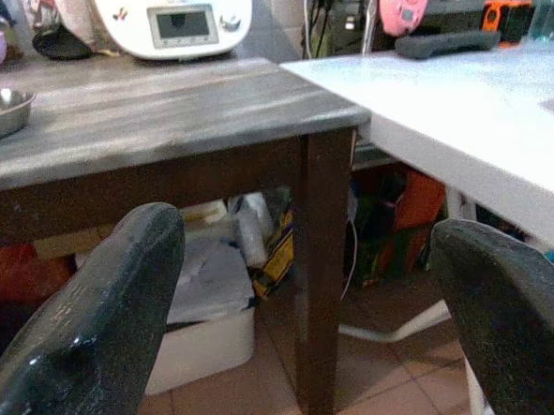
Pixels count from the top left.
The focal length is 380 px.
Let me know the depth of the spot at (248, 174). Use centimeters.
The depth is 45.8 centimeters.
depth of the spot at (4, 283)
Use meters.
Somewhere near 0.910 meters.
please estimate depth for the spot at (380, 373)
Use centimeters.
It's roughly 93.6 centimeters from the lens.
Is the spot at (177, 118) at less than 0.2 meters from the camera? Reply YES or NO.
NO
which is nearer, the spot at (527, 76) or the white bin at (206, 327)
I'd say the spot at (527, 76).
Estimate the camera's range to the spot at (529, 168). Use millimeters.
The depth is 302 millimeters.
